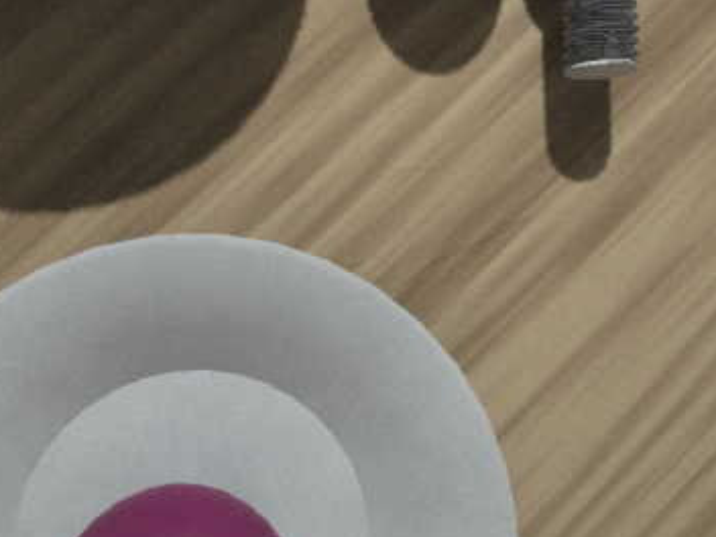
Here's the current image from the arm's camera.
Looking through the camera, the spot at pixel x=269, y=15 is about 21.6cm away.
The distance from the camera to the plate at x=177, y=401 is 21.1cm.
The spot at pixel x=700, y=352 is at a depth of 24.2cm.
The depth of the spot at pixel x=495, y=277 is 23.0cm.
From the lens, the spot at pixel x=670, y=206 is about 23.9cm away.
The distance from the camera to the spot at pixel x=281, y=222 is 21.8cm.
